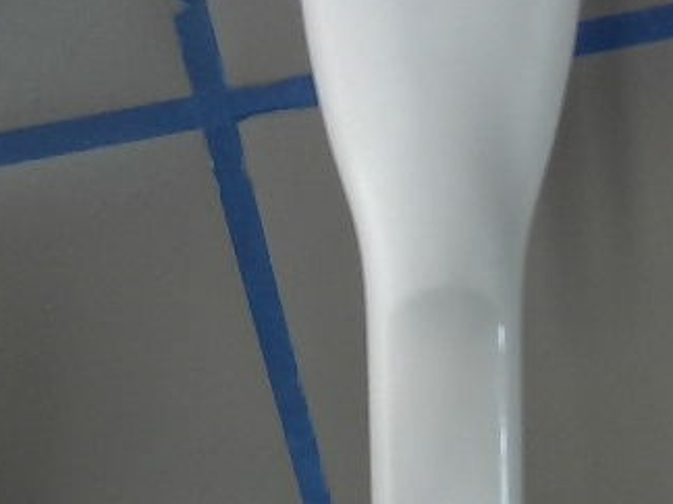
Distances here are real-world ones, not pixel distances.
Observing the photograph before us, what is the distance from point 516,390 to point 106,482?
217mm

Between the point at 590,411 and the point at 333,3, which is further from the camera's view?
the point at 590,411

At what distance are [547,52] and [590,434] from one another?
223 mm

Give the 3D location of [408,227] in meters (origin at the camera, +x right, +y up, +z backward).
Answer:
(0.010, 0.004, -0.138)

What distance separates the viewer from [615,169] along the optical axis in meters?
0.285

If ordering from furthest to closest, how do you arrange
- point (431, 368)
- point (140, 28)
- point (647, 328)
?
point (647, 328) > point (140, 28) > point (431, 368)

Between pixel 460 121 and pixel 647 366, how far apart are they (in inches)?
8.40

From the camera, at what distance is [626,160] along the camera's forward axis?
28.4 cm

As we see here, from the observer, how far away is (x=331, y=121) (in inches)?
5.80

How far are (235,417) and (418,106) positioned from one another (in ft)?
0.662

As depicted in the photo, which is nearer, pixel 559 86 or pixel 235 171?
pixel 559 86

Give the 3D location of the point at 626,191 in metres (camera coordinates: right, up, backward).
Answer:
(0.088, 0.018, -0.289)

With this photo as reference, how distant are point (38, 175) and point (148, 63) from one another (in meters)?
0.046

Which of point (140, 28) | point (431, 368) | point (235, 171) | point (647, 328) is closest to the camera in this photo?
point (431, 368)

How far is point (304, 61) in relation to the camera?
0.262 meters

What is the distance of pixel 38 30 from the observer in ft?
0.830

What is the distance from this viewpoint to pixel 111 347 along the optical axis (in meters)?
0.301

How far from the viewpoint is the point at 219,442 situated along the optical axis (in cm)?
32.2

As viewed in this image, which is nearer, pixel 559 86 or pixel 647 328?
pixel 559 86

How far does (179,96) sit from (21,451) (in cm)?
13.3

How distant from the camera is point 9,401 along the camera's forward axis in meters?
0.307

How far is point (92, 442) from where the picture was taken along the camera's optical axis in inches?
12.51

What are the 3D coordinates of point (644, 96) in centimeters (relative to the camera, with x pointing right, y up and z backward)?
(8.9, 4.5, -27.5)
